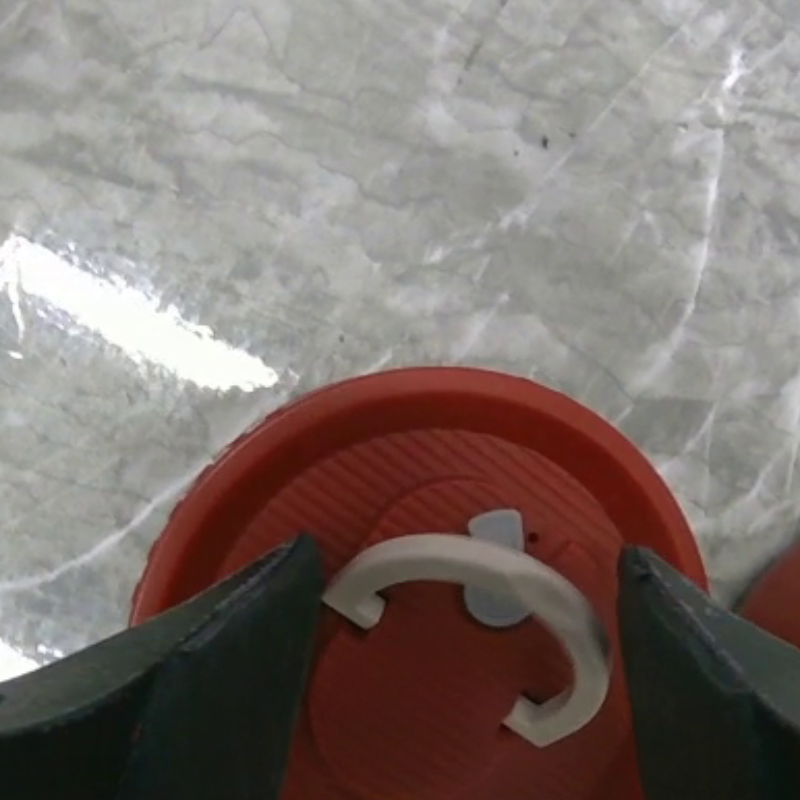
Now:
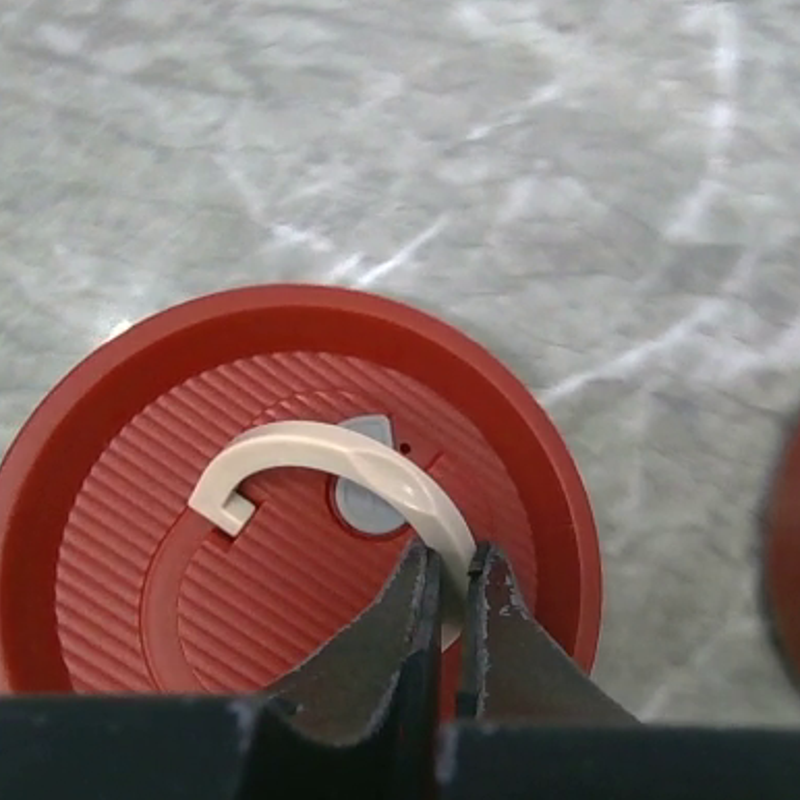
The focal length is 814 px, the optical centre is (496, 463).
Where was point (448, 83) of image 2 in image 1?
[407, 195]
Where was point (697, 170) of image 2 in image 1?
[670, 316]
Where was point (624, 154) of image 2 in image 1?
[595, 292]
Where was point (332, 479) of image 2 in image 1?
moved
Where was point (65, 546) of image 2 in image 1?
out of view
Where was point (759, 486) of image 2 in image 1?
hidden
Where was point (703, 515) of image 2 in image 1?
hidden
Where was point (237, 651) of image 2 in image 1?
out of view
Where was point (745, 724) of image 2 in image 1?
on the gripper
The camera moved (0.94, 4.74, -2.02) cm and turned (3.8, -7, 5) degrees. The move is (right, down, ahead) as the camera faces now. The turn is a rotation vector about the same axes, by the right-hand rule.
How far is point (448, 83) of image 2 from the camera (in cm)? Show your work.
Same point in image 1: (407, 195)
Lens distortion: small
Without the rotation = (407, 195) rotated by (-3.8, 7, -5) degrees = (487, 260)
Parallax in y = 260 - 83 = 177 px
Pixels from centre = 260 - 463 = -203 px
Depth = (focal length · move down - pixels from centre · move ahead) / parallax = (814 · 4.74 - (-203) · (-2.02)) / 177 = (3858.36 - 410.06) / 177 = 3448.3 / 177 = 19.5 cm
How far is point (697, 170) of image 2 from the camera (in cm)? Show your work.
Same point in image 1: (670, 316)
Lens distortion: small
Without the rotation = (670, 316) rotated by (-3.8, 7, -5) degrees = (763, 348)
Parallax in y = 348 - 170 = 178 px
Pixels from centre = 348 - 463 = -115 px
Depth = (focal length · move down - pixels from centre · move ahead) / parallax = (814 · 4.74 - (-115) · (-2.02)) / 178 = (3858.36 - 232.3) / 178 = 3626.06 / 178 = 20.4 cm
